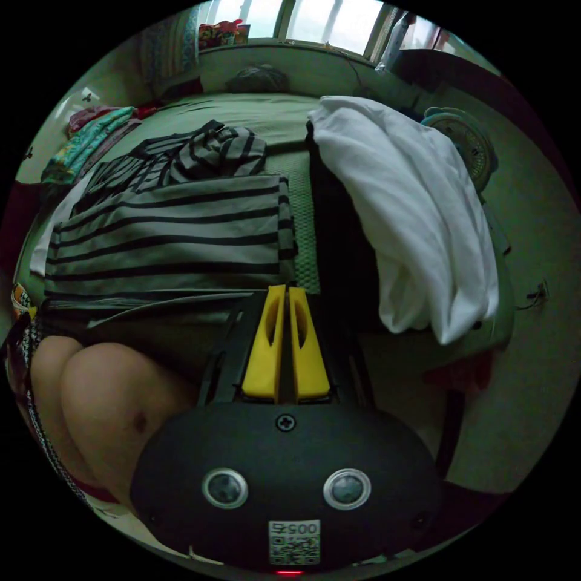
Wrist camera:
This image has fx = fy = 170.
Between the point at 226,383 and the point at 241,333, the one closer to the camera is the point at 226,383.
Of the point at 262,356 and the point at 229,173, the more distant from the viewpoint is the point at 229,173.
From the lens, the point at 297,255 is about 6.7 in away.
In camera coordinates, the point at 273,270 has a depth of 6.0 in.
